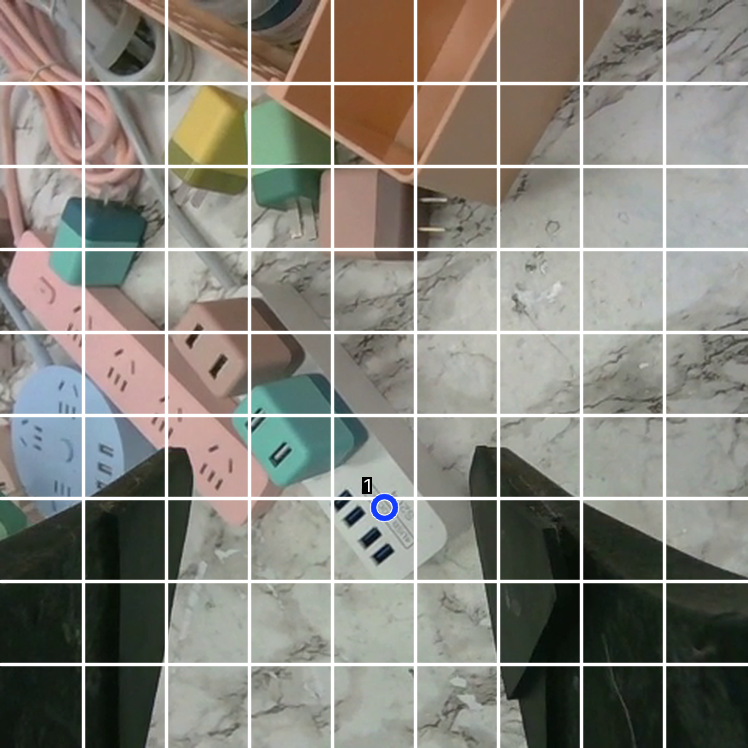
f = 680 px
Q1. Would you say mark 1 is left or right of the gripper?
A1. Right

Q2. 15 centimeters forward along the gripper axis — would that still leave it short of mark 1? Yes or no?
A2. No

